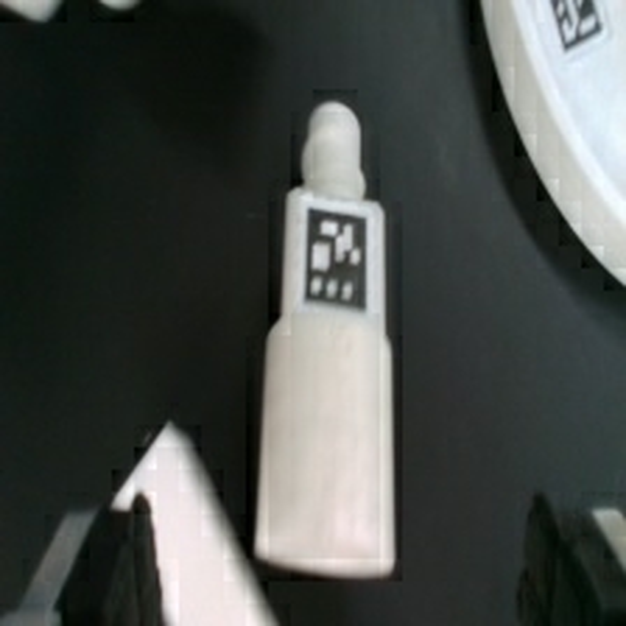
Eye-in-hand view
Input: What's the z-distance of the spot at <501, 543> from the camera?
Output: approx. 164 mm
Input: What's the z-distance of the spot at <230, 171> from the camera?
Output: approx. 171 mm
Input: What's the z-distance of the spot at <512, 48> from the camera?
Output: approx. 171 mm
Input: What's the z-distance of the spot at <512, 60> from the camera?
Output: approx. 172 mm
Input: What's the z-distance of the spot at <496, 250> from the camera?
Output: approx. 176 mm
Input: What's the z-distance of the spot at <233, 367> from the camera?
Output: approx. 164 mm
